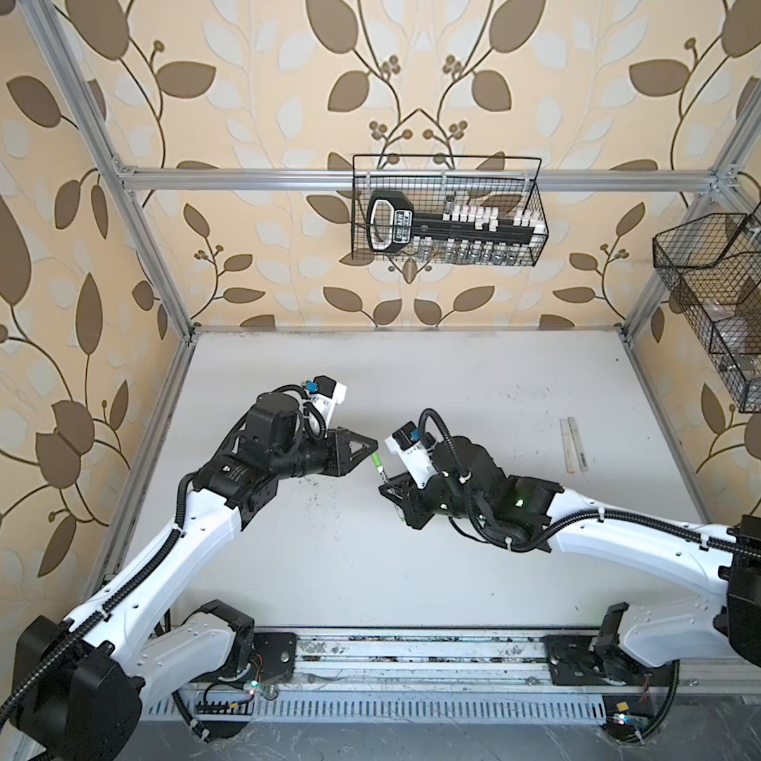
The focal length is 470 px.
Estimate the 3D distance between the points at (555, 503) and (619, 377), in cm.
72.3
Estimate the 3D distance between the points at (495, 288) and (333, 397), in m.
0.65
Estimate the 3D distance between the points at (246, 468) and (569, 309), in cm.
96.7
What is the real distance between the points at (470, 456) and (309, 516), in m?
0.45
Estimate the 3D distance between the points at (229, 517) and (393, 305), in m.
0.81
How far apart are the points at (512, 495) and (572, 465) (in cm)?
44.1
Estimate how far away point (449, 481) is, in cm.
60.5
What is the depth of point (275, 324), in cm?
128.1
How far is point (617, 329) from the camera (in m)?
1.26
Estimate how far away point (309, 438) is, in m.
0.68
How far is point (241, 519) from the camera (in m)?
0.55
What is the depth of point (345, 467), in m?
0.66
